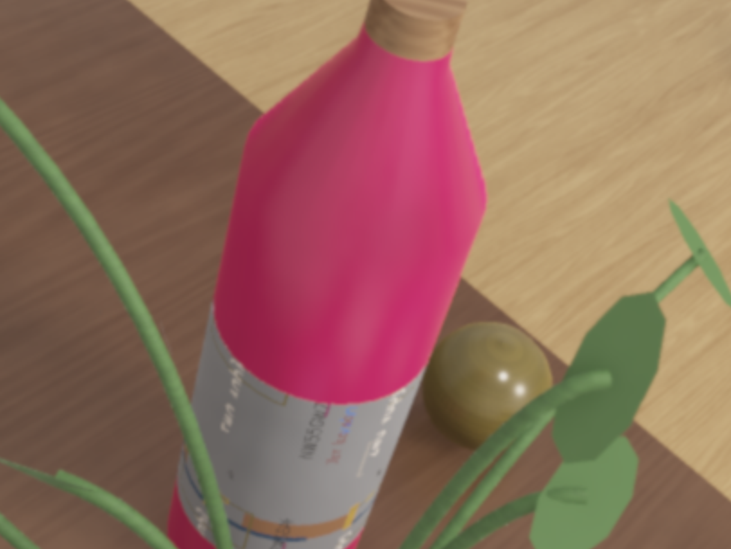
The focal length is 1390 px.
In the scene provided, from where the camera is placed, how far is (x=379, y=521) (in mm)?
678

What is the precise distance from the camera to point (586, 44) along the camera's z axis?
2.433 m

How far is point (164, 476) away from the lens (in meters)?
0.670

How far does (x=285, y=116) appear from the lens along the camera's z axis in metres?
0.475

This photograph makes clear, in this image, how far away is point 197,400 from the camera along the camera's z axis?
57.3 cm

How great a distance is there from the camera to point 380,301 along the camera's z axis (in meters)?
0.481

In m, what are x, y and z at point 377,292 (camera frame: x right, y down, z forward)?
(0.004, 0.006, 0.477)

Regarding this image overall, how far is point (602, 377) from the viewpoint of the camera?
0.274 meters

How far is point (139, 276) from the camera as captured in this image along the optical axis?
75.4 centimetres

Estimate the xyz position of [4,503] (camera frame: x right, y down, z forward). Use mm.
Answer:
(-163, 104, 642)
